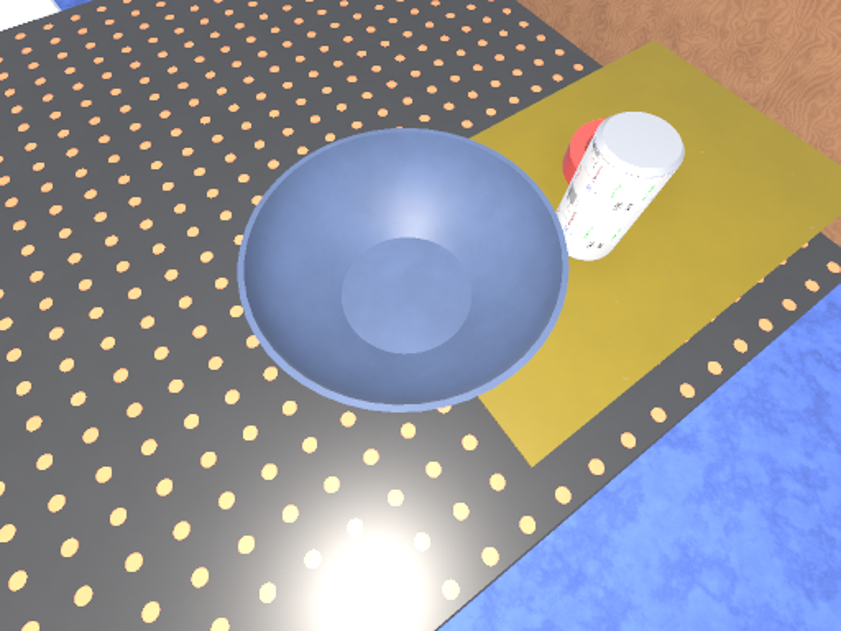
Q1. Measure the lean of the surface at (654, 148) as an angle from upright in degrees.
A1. ~90 degrees

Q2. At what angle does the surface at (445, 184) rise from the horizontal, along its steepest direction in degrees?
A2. ~50 degrees

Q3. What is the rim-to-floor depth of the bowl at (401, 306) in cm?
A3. ~7.6 cm

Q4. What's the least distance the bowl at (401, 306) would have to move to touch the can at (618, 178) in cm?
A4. ~3.2 cm

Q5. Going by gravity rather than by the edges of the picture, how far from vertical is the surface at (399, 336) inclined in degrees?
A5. ~90 degrees

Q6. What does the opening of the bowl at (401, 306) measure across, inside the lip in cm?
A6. ~24.2 cm

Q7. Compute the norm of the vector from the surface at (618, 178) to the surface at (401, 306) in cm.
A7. ~20.3 cm

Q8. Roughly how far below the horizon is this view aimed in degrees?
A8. ~66 degrees

